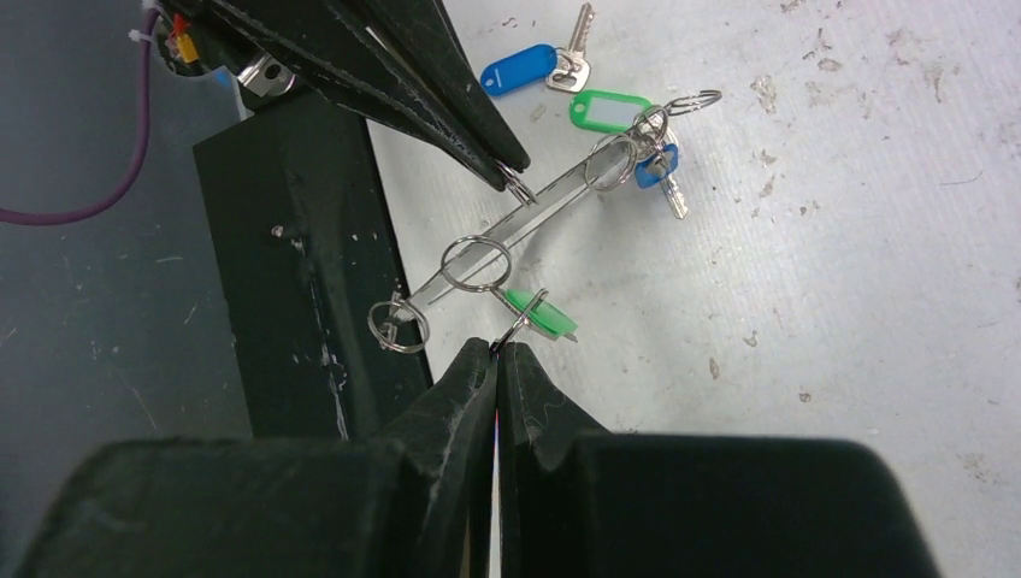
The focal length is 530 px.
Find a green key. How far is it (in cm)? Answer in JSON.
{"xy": [605, 111], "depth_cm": 29.8}
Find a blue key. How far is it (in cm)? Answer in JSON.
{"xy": [526, 66], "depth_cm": 30.8}
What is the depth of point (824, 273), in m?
0.26
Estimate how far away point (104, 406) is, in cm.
39.1
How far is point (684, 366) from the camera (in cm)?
27.7
